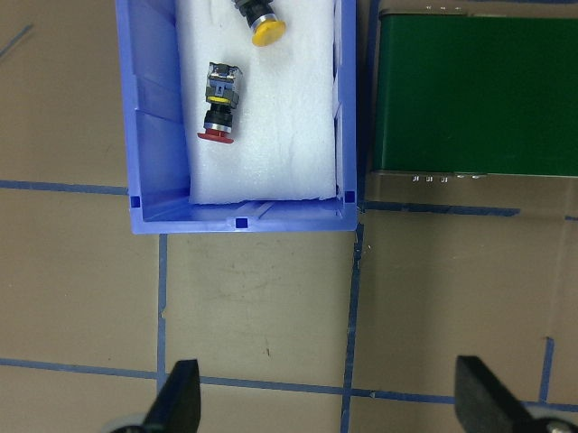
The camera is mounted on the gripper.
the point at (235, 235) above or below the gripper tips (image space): Above.
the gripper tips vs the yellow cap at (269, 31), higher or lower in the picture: Lower.
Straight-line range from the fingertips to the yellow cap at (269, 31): 36.7 cm.
